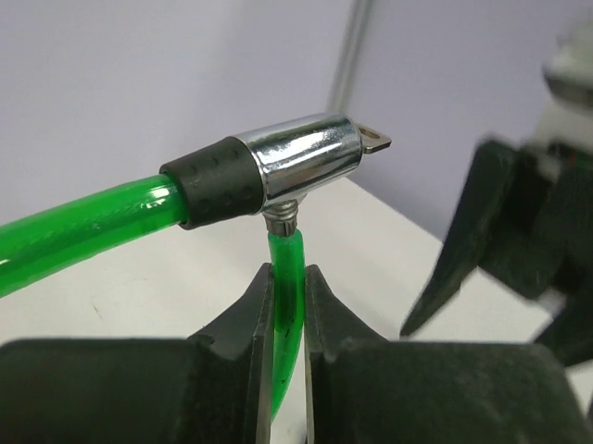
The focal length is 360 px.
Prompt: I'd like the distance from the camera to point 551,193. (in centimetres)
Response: 17.4 cm.

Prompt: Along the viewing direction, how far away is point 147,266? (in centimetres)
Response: 53.1 cm.

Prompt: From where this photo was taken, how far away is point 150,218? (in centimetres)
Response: 7.8 cm.

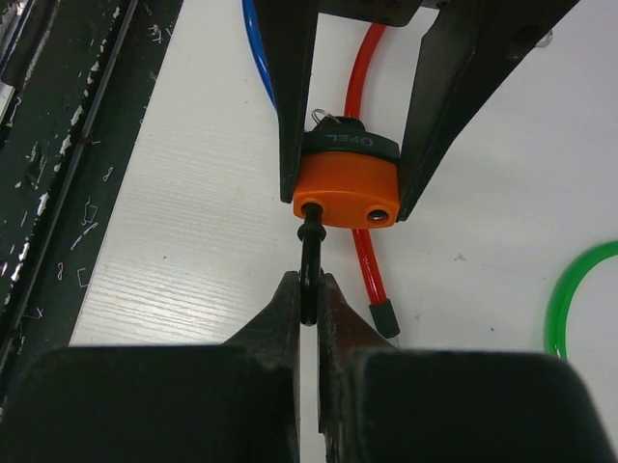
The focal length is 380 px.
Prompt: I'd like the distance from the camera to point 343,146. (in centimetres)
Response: 15.7 cm.

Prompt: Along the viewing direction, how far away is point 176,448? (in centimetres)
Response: 3.0 cm.

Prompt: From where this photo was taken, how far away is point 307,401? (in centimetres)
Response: 10.4 cm.

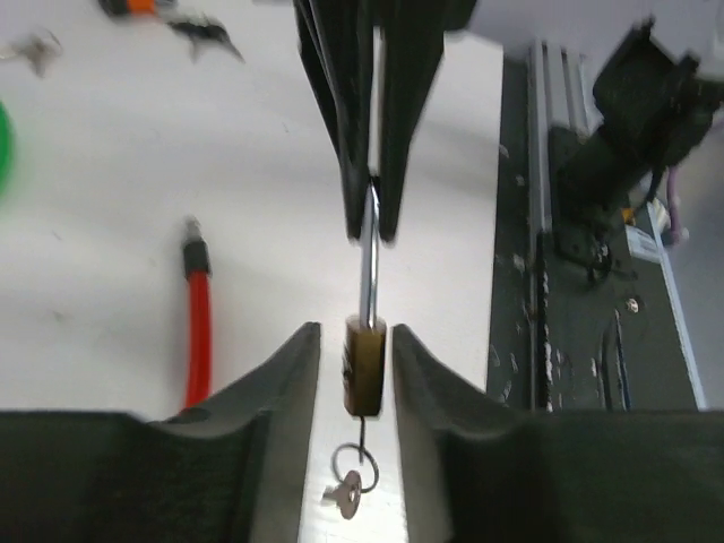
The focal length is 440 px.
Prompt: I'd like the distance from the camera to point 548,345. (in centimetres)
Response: 32.5 cm.

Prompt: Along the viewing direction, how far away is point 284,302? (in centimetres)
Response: 29.5 cm.

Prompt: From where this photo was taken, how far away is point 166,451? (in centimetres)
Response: 4.0 cm.

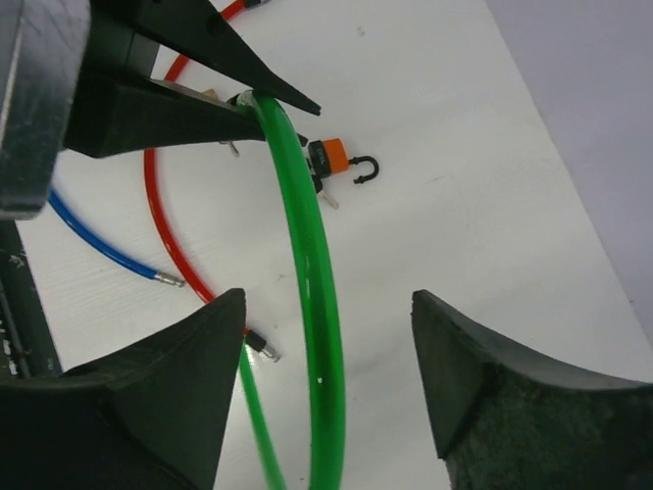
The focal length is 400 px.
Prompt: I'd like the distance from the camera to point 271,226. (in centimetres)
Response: 50.0 cm.

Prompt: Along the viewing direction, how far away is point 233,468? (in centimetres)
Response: 44.9 cm.

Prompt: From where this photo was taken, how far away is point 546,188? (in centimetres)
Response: 55.7 cm.

